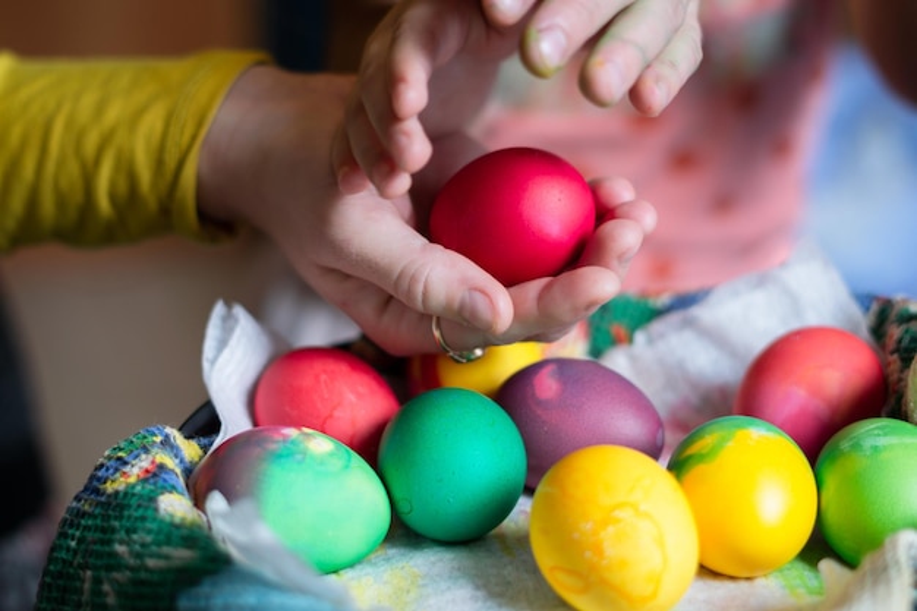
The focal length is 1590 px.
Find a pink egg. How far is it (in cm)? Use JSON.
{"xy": [516, 214], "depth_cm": 52.1}
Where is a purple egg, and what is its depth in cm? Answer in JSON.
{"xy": [577, 410], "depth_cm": 52.7}
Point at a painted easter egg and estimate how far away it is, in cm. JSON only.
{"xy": [302, 491], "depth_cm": 47.3}
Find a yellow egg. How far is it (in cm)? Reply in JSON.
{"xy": [746, 494], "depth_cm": 47.7}
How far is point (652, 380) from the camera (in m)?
0.598
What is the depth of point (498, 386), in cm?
56.5
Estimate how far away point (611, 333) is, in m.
0.625
